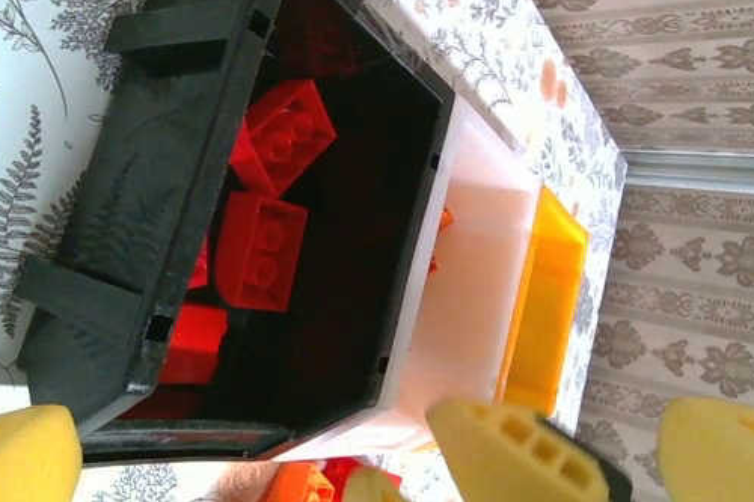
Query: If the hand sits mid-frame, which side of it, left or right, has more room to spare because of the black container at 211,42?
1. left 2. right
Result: 2
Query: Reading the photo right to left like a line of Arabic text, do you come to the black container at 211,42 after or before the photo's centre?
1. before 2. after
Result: 2
